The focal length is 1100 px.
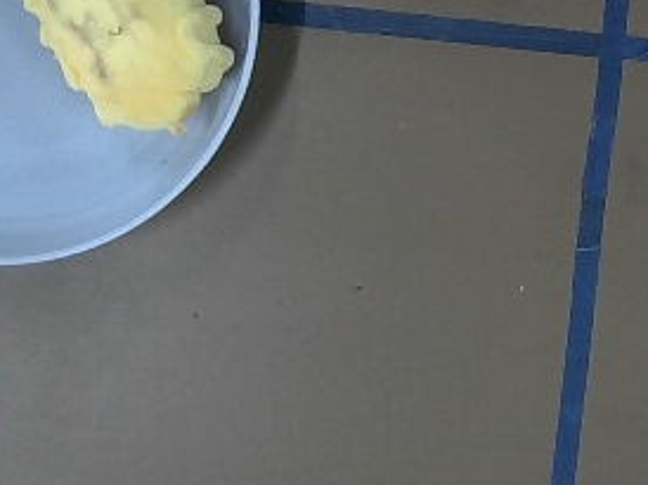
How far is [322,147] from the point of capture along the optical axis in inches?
17.78

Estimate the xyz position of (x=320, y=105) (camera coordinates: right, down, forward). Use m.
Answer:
(-0.002, -0.056, 0.450)

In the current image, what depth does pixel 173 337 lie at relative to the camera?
1.536ft

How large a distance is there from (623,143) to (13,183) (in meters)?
0.246

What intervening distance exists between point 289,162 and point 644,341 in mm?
164

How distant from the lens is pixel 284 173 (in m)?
0.455

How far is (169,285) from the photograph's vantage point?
466mm

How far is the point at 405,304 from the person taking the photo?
45.6 cm

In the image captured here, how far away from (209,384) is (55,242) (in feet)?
0.277

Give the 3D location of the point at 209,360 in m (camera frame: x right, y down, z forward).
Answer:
(-0.046, 0.048, 0.468)

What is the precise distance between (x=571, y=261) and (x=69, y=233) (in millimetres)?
200

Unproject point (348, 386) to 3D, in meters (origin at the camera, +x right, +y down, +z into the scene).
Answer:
(0.011, 0.059, 0.463)

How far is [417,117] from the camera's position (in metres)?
0.446

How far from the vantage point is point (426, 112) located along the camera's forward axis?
0.445 m

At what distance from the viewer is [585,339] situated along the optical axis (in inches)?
17.74

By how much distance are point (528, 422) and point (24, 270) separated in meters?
0.215

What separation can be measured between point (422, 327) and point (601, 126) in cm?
11.1

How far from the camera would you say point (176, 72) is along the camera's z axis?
0.409m
